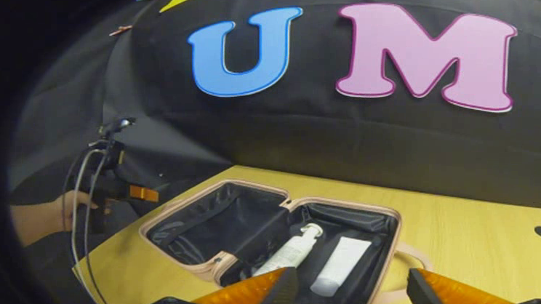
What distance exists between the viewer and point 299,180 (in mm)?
642

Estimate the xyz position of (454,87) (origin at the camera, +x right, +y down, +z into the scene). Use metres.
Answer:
(0.320, -0.170, 0.291)

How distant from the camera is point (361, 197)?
514mm

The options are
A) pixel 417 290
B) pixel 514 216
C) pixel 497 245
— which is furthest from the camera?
pixel 514 216

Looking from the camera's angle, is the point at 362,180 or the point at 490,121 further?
the point at 362,180

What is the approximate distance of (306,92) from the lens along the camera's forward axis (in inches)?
18.73

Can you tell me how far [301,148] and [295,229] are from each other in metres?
0.251

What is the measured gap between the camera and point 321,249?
353 mm

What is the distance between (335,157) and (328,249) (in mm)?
272

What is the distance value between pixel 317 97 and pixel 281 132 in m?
0.154

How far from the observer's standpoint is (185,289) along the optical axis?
12.57 inches

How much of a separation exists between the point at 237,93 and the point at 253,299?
1.821 feet

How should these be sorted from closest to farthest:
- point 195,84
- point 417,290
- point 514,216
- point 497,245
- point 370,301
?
point 417,290 → point 370,301 → point 497,245 → point 514,216 → point 195,84

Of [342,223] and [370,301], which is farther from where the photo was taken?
[342,223]

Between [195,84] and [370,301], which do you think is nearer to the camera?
[370,301]

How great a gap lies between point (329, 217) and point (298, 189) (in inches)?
7.69

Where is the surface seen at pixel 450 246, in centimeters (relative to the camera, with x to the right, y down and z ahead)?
(34.2, 20.0, 28.2)

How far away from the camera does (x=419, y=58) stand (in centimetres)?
30.7

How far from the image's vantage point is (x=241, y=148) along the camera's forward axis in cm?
69.9

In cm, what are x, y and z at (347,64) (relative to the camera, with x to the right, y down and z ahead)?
(13.3, -20.9, 39.2)

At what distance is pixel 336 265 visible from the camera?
30.2cm

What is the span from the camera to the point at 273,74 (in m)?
0.490

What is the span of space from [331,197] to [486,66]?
52.1 cm
